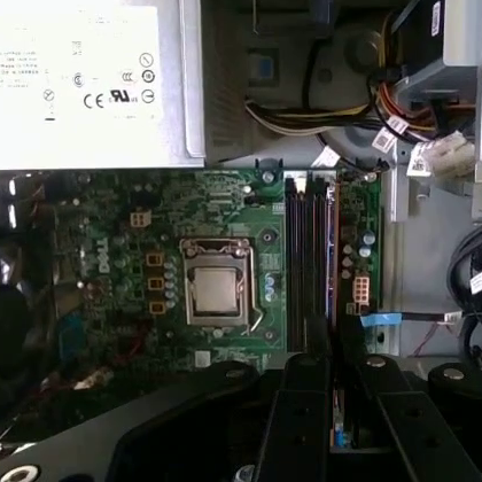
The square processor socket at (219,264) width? around 50 mm
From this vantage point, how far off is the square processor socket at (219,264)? around 328 mm
